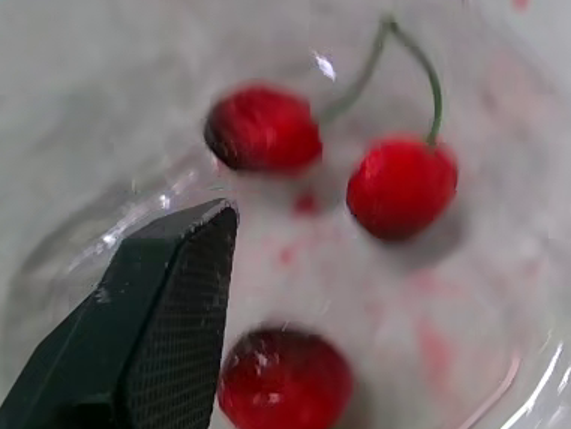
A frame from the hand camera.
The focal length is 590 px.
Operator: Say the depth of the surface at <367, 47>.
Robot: 6.6 in.
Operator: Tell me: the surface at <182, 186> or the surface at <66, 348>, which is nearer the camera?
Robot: The surface at <66, 348>.
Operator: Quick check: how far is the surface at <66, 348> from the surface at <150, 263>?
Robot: 0.5 in.
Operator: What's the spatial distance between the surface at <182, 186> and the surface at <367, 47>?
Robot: 2.6 in.
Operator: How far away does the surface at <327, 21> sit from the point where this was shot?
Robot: 6.7 in.
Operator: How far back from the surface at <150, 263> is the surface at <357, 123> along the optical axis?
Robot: 3.6 in.
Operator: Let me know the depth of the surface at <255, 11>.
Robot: 6.9 in.
